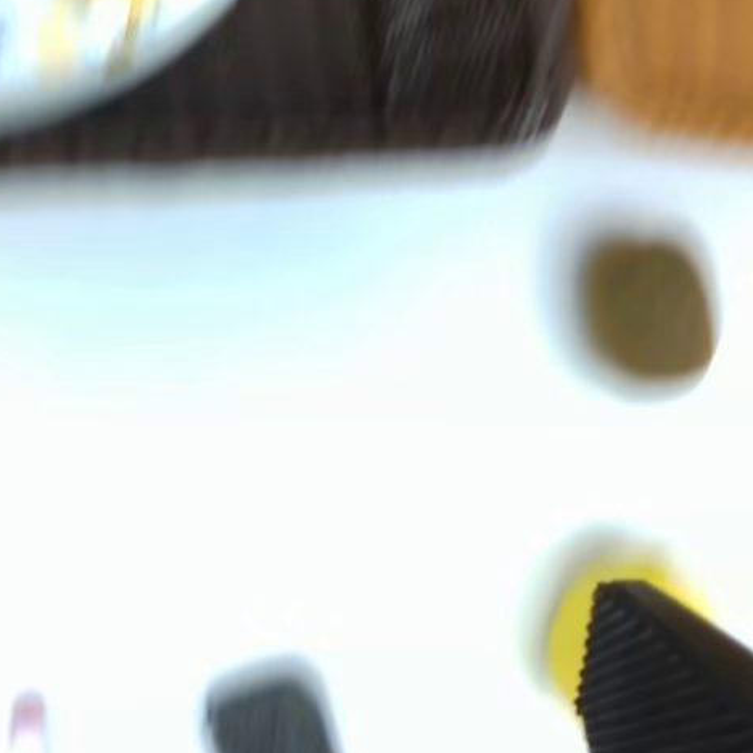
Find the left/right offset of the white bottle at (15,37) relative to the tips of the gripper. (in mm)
left: 83 millimeters
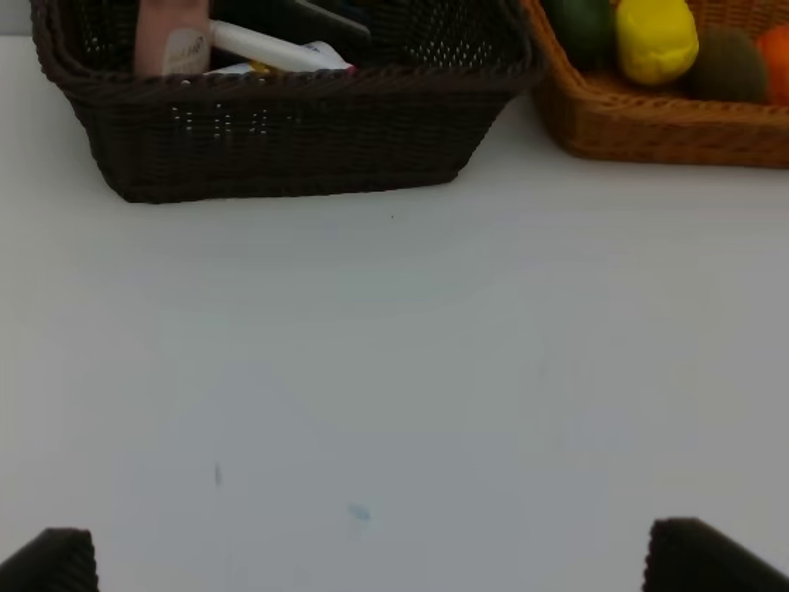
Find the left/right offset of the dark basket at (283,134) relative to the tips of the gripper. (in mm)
left: 37 millimeters
